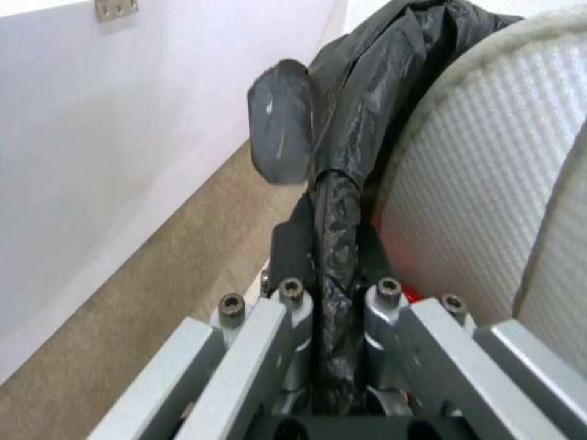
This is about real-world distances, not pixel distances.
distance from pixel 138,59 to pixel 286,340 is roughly 349 mm
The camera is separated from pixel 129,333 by 537 mm.
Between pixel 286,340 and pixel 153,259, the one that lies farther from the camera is pixel 153,259.
